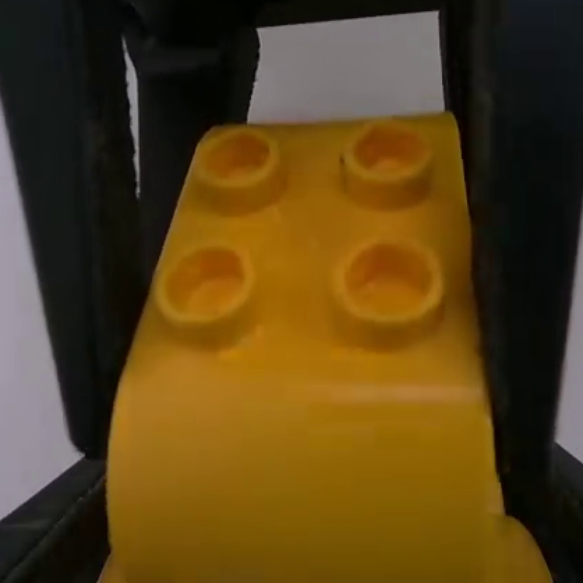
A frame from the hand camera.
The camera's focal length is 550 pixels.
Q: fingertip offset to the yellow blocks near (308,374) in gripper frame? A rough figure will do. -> 1 millimeter to the left, then 42 millimeters up, then 32 millimeters back.
